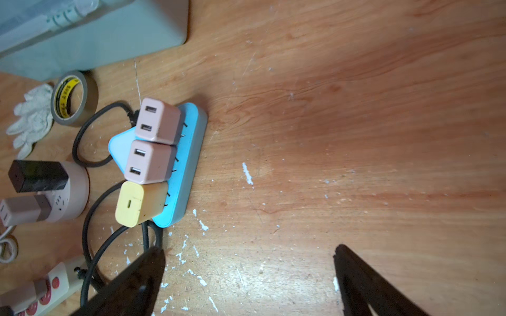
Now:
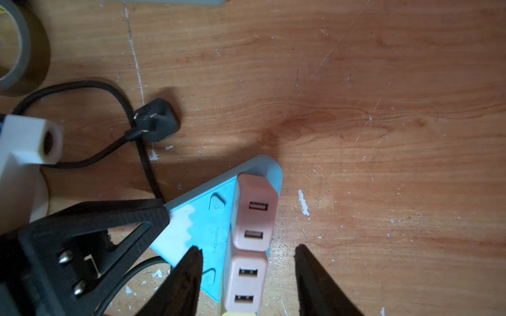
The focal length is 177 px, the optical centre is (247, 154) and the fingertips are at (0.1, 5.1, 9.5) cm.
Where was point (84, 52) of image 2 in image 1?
[114, 93]
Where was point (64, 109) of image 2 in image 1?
[102, 130]
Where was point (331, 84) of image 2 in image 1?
[258, 75]
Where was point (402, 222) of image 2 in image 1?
[336, 182]
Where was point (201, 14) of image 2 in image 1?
[173, 53]
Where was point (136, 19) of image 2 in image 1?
[139, 67]
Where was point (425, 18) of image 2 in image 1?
[321, 10]
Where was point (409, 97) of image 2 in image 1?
[320, 70]
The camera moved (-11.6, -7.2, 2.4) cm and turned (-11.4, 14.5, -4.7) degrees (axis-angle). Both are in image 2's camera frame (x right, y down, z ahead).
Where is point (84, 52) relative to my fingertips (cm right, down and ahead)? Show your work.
Same point in image 1: (114, 93)
Lens distortion: small
With the camera's turn undone = (114, 93) rotated by (11.4, -14.5, 4.7) degrees = (9, 5)
Shift in x = 9 − 84 = -75 px
Pixels from centre = 9 − 247 = -238 px
Depth = (focal length × move right − pixels from centre × move ahead) / shift = (177 × (-11.6) − (-238) × 2.4) / (-75) = (-2053.2 − (-571.2)) / (-75) = -1482 / (-75) = 19.8 cm
Right of the camera ≈ -18.3 cm
Down from the camera ≈ -10.6 cm
Offset = (right, down, depth) − fingertips = (-18.3, -10.6, 19.8) − (0.1, 5.1, 9.5) = (-18.4, -15.7, 10.3) cm
Would the fingertips close on that exact spot? no
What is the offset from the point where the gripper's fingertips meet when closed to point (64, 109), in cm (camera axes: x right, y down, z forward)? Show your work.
Same point in image 1: (102, 130)
Lens distortion: small
With the camera's turn undone = (102, 130) rotated by (11.4, -14.5, 4.7) degrees = (-5, 59)
Shift in x = -5 − 64 = -69 px
Pixels from centre = -5 − 247 = -252 px
Depth = (focal length × move right − pixels from centre × move ahead) / shift = (177 × (-11.6) − (-252) × 2.4) / (-69) = (-2053.2 − (-604.8)) / (-69) = -1448.4 / (-69) = 21.0 cm
Right of the camera ≈ -21.7 cm
Down from the camera ≈ -4.9 cm
Offset = (right, down, depth) − fingertips = (-21.7, -4.9, 21.0) − (0.1, 5.1, 9.5) = (-21.8, -10.0, 11.5) cm
Would the fingertips close on that exact spot? no
